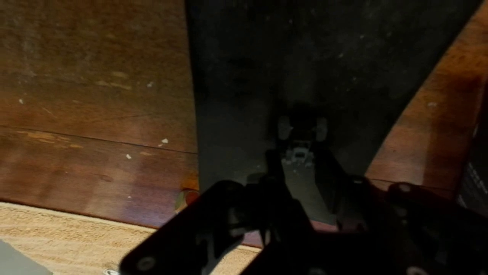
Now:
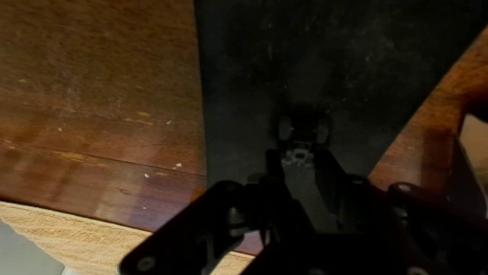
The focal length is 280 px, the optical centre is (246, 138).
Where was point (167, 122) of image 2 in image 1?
[148, 84]
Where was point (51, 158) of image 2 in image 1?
[16, 140]
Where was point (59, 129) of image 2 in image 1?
[20, 100]
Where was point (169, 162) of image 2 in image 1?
[153, 138]
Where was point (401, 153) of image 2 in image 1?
[420, 112]
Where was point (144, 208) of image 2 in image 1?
[129, 198]
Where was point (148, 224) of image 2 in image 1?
[134, 217]
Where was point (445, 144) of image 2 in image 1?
[472, 96]
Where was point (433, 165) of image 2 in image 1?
[455, 125]
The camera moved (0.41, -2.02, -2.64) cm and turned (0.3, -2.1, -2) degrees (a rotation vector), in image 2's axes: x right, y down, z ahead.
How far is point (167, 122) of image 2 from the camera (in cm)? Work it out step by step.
Same point in image 1: (148, 84)
Lens distortion: small
Corrected for the turn = (148, 84) rotated by (-0.3, 2.1, 2) degrees = (161, 83)
Disparity in y = 83 - 122 = -39 px
Pixels from centre = 83 - 138 = -55 px
Depth = (focal length * move down - pixels from centre * move ahead) / disparity = (280 * (-2.02) - (-55) * (-2.64)) / (-39) = (-565.6 - 145.2) / (-39) = -710.8 / (-39) = 18.2 cm
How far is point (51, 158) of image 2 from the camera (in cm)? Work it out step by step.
Same point in image 1: (16, 140)
Lens distortion: small
Corrected for the turn = (16, 140) rotated by (-0.3, 2.1, 2) degrees = (33, 134)
Disparity in y = 134 - 158 = -24 px
Pixels from centre = 134 - 138 = -4 px
Depth = (focal length * move down - pixels from centre * move ahead) / disparity = (280 * (-2.02) - (-4) * (-2.64)) / (-24) = (-565.6 - 10.56) / (-24) = -576.16 / (-24) = 24.0 cm
